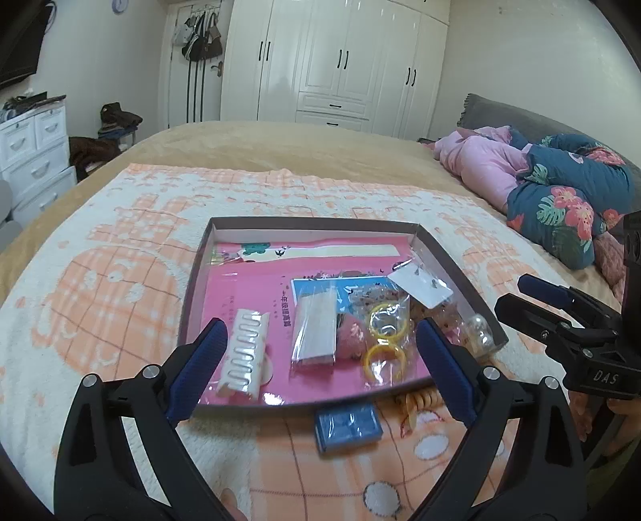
Is the point at (x=431, y=79) farther from the camera than the point at (x=390, y=146), or is it the other way around?
The point at (x=431, y=79)

By what amount is the point at (x=200, y=69) deeper than the point at (x=379, y=146)? A rough figure will do.
96 cm

Work out whether the point at (x=234, y=198) or the point at (x=212, y=72) is the more distant one.
The point at (x=212, y=72)

How far is the point at (x=318, y=70) from where the picture was taken? A rough figure will do.
201 cm

